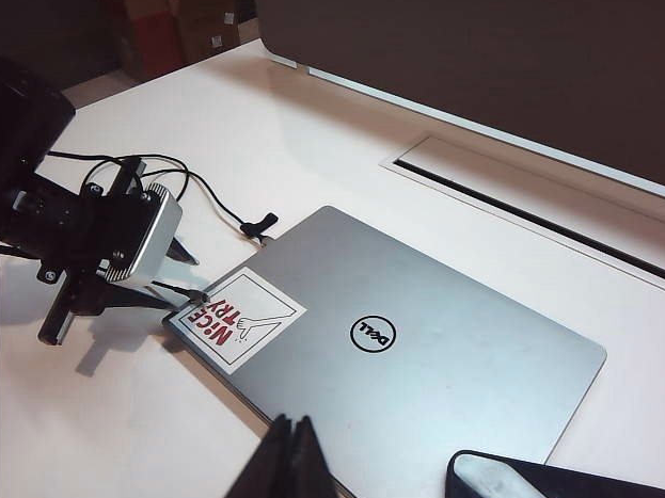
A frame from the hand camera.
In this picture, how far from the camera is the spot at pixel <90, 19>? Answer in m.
It's roughly 2.743 metres from the lens.
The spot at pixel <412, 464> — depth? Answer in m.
It's roughly 0.345 metres from the lens.
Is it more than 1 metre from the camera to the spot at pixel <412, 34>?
no
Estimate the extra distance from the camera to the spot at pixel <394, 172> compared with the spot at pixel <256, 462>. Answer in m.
Roughly 0.566 metres.
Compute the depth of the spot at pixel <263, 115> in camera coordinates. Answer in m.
0.787 metres from the camera.
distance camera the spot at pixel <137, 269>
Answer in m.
0.327 metres, roughly.
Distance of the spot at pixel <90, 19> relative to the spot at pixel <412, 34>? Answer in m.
Roughly 2.718 metres in a straight line.
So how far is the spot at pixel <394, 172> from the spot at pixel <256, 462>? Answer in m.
About 0.591 metres apart.
